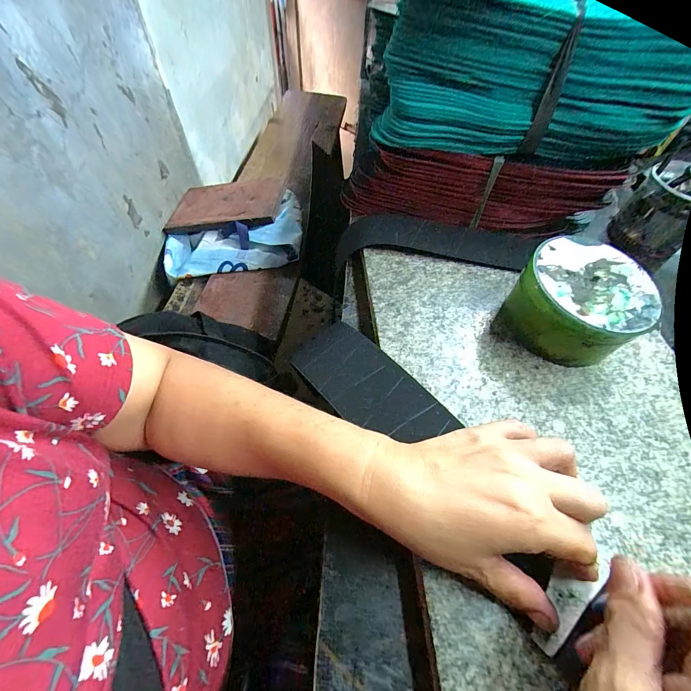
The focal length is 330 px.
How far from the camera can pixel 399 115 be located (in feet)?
1.153

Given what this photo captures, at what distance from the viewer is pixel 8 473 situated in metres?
0.163

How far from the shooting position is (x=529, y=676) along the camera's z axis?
177mm

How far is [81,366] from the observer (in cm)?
20.7

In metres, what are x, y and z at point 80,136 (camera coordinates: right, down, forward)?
(-0.461, -0.362, 0.568)

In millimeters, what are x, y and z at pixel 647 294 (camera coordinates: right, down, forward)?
(249, -42, 270)

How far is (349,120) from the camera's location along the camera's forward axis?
2.307m

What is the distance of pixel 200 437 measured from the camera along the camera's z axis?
24.3cm

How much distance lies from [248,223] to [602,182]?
0.667m

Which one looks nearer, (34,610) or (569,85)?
(34,610)

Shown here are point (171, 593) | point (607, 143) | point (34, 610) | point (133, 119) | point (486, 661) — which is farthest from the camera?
point (133, 119)

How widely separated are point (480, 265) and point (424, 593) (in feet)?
1.005

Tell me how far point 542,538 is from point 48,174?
77.1cm

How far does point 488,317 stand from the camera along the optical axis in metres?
0.319

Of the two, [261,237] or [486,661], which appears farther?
[261,237]

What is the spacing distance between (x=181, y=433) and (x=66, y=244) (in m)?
0.547

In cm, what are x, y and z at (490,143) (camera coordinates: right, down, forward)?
(15.2, -21.1, 34.3)

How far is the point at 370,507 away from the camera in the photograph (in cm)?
18.4

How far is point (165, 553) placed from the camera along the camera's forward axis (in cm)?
27.1

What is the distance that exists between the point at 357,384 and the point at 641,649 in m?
0.204

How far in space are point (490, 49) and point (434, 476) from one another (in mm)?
387

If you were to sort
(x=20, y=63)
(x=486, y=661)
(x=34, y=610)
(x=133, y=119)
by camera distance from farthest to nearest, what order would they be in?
(x=133, y=119) > (x=20, y=63) > (x=486, y=661) > (x=34, y=610)

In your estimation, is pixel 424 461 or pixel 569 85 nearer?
pixel 424 461
